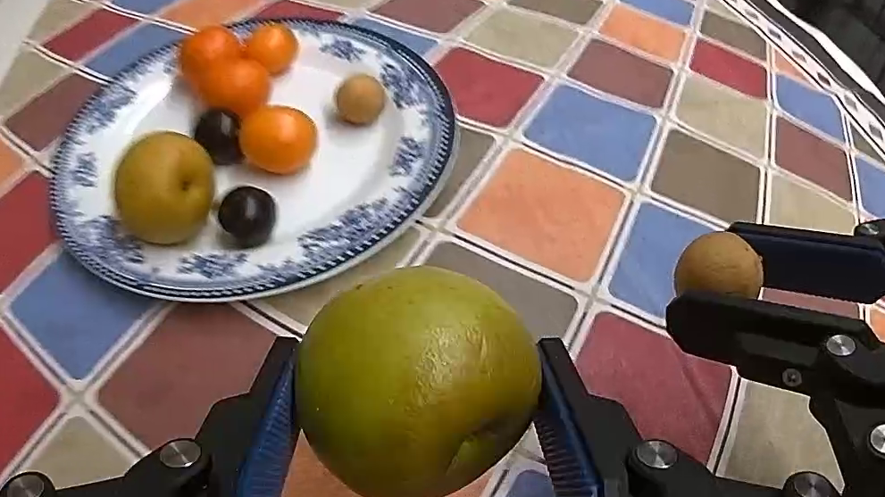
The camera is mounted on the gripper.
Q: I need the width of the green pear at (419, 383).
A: About 4.7 cm, judging by the image.
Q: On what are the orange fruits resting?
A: On a plate
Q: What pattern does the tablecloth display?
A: Multicoloured squares with pale borders
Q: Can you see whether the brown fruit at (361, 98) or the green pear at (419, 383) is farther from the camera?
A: I think the brown fruit.
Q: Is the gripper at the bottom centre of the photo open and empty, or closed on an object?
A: Closed on a green fruit
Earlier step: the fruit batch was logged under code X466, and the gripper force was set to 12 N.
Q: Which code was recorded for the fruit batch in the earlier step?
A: The fruit batch was logged under code X466.
